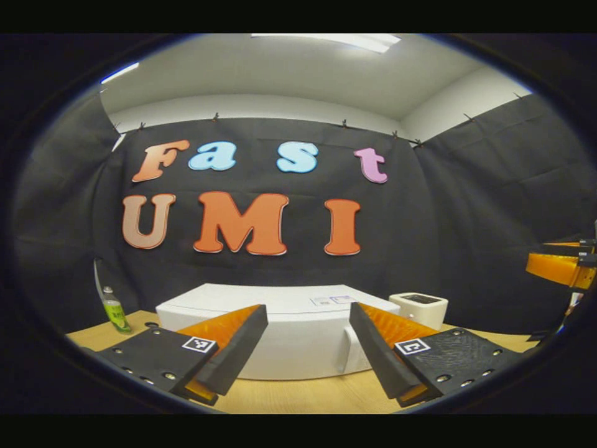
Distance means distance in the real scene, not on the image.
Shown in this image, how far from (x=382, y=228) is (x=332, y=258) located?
0.232 meters

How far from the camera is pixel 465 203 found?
2.177 feet

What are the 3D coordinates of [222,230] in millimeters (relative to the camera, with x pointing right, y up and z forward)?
(-299, -28, 745)

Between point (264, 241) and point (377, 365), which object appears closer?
point (377, 365)

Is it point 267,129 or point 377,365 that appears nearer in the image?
point 377,365

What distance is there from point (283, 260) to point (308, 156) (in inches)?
20.51

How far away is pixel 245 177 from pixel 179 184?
309 millimetres

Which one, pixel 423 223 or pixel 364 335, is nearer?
pixel 364 335

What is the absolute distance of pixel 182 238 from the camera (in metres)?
0.712

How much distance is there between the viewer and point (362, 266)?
68.0cm

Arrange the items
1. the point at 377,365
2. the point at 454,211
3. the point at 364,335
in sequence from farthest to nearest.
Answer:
the point at 454,211 > the point at 364,335 > the point at 377,365

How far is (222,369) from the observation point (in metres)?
0.057

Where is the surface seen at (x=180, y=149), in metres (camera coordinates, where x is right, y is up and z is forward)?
(-0.574, 0.416, 0.781)

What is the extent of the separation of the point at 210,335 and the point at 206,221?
0.739m

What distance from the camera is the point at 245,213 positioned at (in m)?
0.774

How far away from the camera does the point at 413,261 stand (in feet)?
2.148

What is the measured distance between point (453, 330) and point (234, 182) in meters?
0.852

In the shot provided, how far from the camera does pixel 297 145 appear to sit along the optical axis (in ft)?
2.799

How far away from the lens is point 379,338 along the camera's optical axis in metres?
0.079

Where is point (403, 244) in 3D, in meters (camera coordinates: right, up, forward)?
(0.399, -0.086, 0.679)

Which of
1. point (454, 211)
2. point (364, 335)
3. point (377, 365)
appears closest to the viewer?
point (377, 365)

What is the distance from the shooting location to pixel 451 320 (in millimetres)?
539

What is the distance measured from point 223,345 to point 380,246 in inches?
27.78
